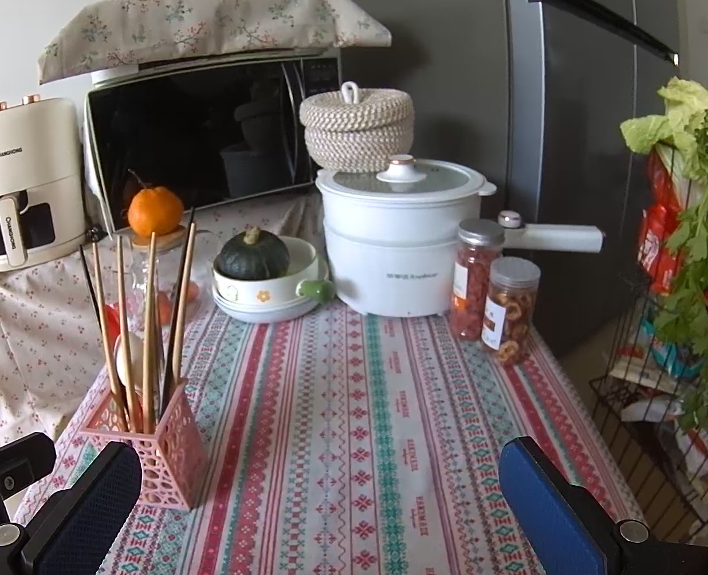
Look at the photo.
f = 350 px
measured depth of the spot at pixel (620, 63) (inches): 28.2
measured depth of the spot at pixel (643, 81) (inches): 31.9
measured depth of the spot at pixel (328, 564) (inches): 11.0
